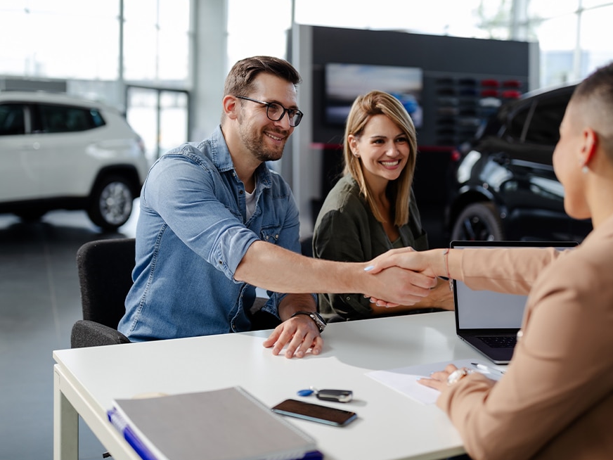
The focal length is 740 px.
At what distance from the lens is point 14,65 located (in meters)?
13.6

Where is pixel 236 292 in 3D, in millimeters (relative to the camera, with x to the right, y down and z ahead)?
(-208, 187, 2195)

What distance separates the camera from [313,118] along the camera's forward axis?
7.47 m

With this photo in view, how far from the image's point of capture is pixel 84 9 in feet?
47.1

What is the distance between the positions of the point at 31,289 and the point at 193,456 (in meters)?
5.07

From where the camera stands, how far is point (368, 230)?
267 centimetres

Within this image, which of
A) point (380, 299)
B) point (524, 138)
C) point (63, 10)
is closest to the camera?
point (380, 299)

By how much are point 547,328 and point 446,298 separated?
4.53 ft

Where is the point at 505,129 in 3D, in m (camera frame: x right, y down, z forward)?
(1.43, -0.72, 5.25)

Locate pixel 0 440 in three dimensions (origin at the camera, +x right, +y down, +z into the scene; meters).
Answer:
(-1.25, 0.86, 3.03)

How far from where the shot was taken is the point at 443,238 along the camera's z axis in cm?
743

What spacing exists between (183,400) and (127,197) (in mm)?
7904

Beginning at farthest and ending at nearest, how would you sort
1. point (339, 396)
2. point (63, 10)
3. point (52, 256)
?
point (63, 10) → point (52, 256) → point (339, 396)

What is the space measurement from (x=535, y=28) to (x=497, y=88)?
6.06 m

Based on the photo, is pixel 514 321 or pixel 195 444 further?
pixel 514 321

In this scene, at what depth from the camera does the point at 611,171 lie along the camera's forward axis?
1128 mm

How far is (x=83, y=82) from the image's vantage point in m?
14.5

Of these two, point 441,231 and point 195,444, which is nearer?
point 195,444

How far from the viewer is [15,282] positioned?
19.6 feet

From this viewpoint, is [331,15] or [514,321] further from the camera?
[331,15]

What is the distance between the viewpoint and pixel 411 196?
2977 millimetres

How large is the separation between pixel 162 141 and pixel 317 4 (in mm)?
4531

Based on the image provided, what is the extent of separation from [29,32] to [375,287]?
1352 centimetres
